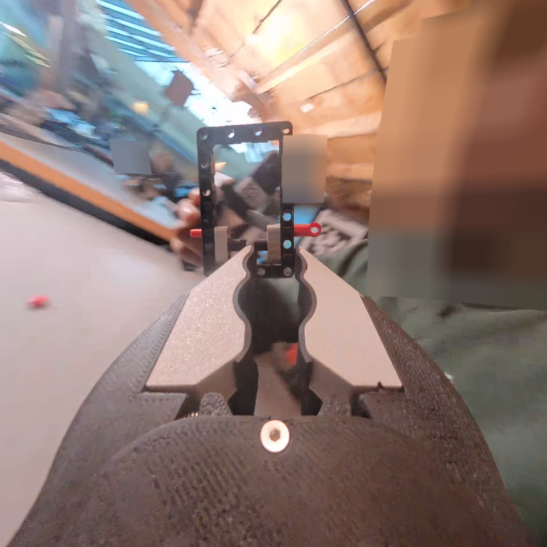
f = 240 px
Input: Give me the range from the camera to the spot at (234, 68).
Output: 4395 mm
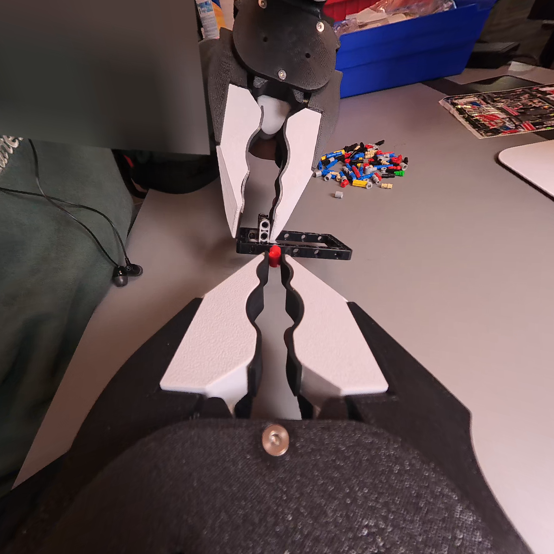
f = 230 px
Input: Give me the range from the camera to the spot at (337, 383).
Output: 64 mm
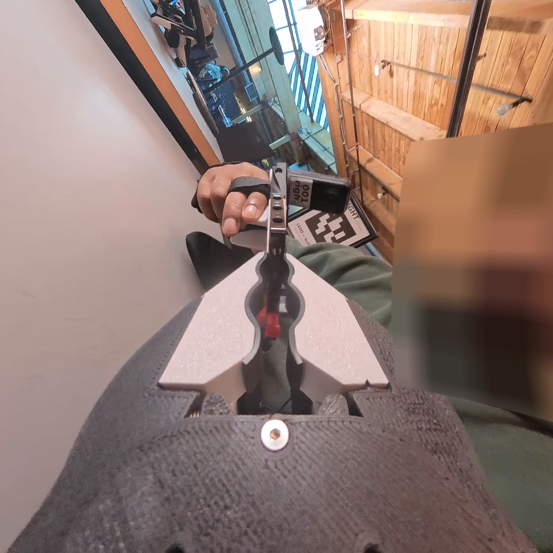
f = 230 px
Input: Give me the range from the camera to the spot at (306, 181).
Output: 300 mm
